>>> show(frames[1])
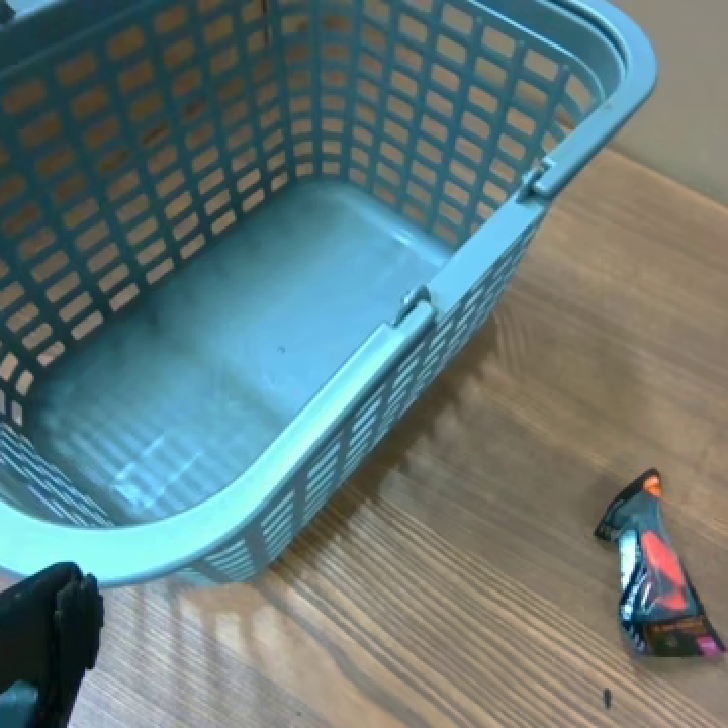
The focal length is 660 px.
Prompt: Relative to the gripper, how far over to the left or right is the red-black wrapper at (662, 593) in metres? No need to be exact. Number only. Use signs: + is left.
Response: -0.18

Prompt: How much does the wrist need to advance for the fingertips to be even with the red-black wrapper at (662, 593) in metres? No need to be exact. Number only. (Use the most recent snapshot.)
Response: 0.29

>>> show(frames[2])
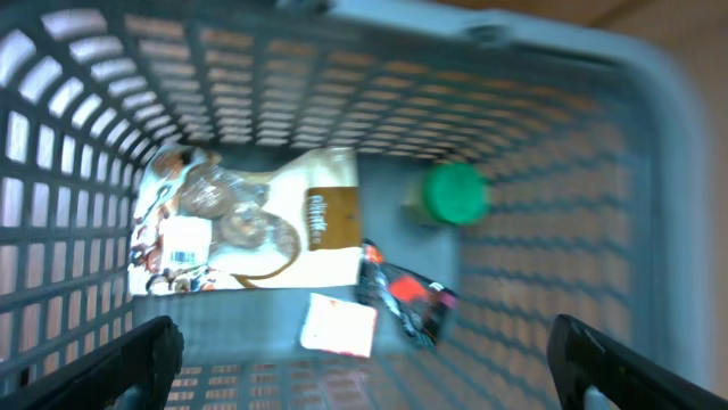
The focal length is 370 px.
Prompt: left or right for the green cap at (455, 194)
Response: right

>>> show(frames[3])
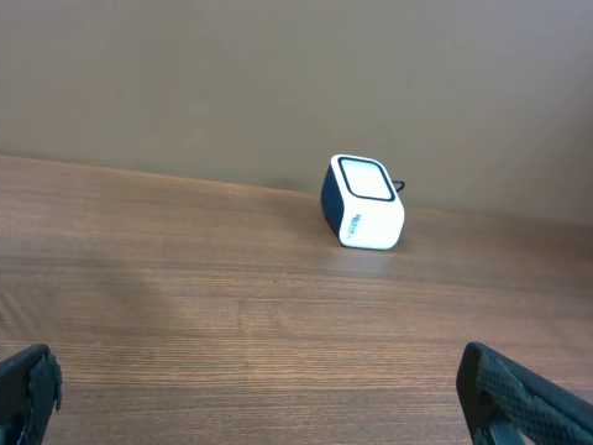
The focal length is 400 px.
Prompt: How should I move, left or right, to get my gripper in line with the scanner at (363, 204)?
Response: right

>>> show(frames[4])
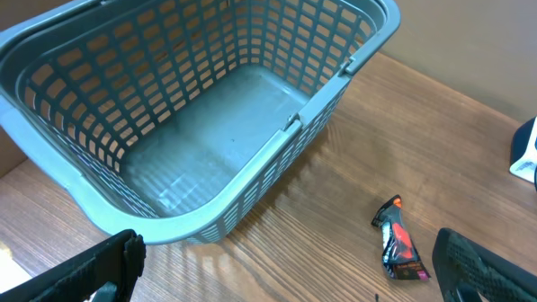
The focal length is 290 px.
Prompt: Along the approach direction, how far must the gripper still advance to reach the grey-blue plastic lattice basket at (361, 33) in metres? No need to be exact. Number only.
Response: 0.40

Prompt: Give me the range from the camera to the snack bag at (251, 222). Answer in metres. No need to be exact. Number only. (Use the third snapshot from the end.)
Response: 0.38

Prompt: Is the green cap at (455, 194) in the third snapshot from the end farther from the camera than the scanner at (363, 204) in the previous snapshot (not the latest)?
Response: Nope.

